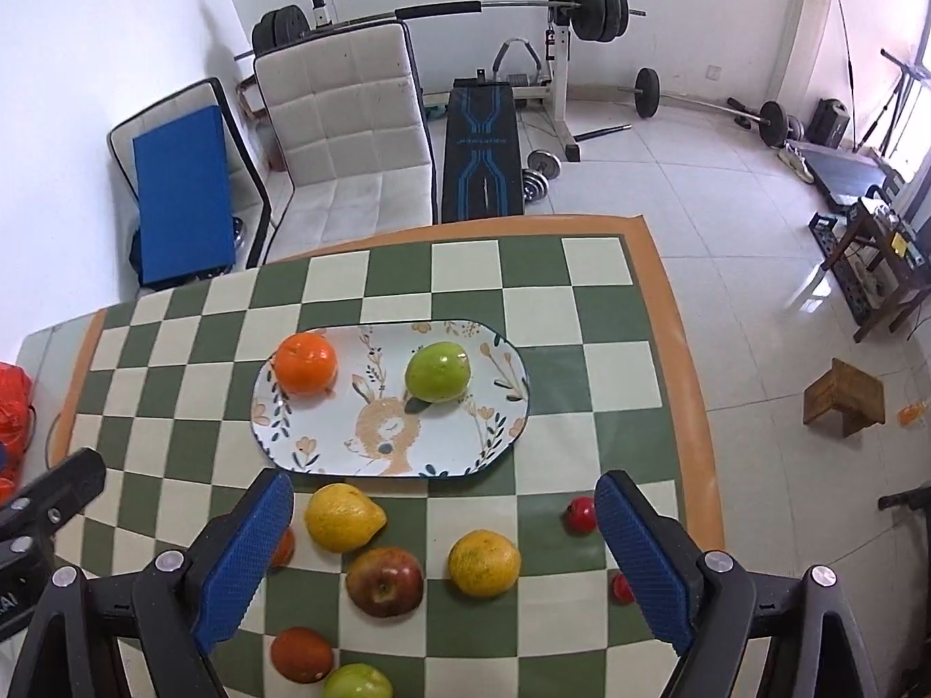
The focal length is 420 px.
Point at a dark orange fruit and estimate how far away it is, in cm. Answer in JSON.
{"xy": [301, 654], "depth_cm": 27.4}
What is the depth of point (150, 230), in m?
0.89
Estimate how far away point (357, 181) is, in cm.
105.4
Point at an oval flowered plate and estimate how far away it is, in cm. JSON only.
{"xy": [309, 434], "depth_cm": 40.3}
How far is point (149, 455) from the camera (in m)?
0.42
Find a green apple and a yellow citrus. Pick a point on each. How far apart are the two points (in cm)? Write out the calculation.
Green apple: at (437, 372), depth: about 36.8 cm
Yellow citrus: at (485, 564), depth: about 29.2 cm
Difference in the image plane: about 15.0 cm
Depth difference = 36.8 - 29.2 = 7.6 cm
Straight-line distance = sqrt(difference in the image plane^2 + depth difference^2) = sqrt(15.0^2 + 7.6^2) = 16.8 cm
